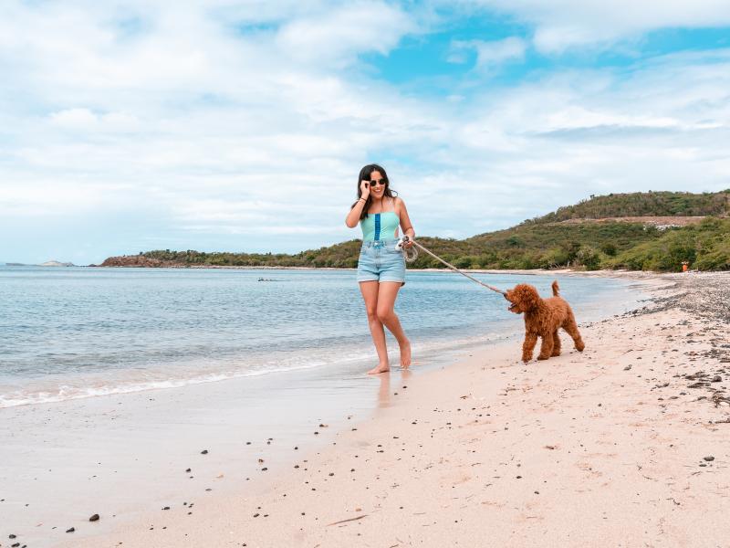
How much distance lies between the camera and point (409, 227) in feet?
23.2

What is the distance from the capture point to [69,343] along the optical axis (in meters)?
12.3

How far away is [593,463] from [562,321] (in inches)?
172

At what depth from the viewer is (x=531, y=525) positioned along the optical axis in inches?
99.7

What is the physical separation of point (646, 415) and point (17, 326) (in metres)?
16.6

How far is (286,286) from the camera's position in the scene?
49.8 meters

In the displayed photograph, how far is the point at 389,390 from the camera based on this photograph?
6.42 meters

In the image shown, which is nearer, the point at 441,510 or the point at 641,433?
the point at 441,510

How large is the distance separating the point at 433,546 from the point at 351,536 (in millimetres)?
398

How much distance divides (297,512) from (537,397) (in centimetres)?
281

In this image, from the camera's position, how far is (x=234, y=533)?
280cm

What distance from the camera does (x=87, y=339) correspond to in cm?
1326

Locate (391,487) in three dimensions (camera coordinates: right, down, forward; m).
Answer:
(0.15, 1.20, 3.19)

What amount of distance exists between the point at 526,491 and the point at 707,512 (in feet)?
2.59

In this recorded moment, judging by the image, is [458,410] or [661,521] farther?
[458,410]

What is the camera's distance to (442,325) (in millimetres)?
15836

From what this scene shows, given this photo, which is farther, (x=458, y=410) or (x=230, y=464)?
(x=458, y=410)

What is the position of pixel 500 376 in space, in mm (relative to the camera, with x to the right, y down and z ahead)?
(1566, 1186, 6559)

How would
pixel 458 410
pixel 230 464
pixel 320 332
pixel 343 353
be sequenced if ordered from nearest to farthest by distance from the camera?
1. pixel 230 464
2. pixel 458 410
3. pixel 343 353
4. pixel 320 332

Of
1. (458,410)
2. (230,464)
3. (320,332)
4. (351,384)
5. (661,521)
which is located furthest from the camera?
(320,332)

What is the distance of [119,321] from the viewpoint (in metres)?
17.5

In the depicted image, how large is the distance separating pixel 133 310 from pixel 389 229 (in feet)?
59.5

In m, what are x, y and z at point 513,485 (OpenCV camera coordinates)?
(0.78, 1.11, 2.98)
